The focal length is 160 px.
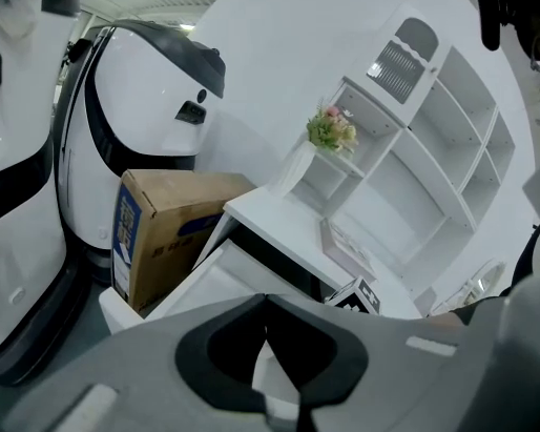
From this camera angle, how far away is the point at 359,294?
18.4cm

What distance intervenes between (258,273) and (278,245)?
153 millimetres

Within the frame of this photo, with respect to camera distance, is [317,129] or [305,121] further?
[305,121]

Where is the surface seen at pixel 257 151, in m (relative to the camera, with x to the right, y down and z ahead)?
(-0.068, -0.366, 0.863)

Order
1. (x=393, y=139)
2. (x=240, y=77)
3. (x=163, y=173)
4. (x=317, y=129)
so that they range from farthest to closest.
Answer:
(x=240, y=77), (x=393, y=139), (x=317, y=129), (x=163, y=173)

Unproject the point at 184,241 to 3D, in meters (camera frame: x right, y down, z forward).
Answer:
(-0.267, 0.079, 0.453)

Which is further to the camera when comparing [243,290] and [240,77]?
[240,77]

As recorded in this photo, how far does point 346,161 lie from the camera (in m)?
0.547

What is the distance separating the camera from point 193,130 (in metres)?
0.587

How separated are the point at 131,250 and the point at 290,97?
0.971m

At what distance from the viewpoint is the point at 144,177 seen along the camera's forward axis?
1.025 ft

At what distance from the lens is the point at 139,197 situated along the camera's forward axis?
0.276 m

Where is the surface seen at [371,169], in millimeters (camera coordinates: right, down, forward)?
(393, -180, 545)

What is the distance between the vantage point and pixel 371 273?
1.205ft

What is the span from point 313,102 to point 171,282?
3.660 feet

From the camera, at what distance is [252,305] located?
0.288ft

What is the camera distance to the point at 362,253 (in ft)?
1.612

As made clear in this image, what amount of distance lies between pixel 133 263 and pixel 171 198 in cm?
21.9

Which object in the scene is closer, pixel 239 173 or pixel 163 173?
pixel 163 173

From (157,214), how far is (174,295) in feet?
0.552

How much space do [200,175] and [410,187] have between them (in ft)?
3.513

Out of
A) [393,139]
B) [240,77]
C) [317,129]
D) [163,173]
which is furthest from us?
[240,77]

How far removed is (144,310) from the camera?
52.4 cm
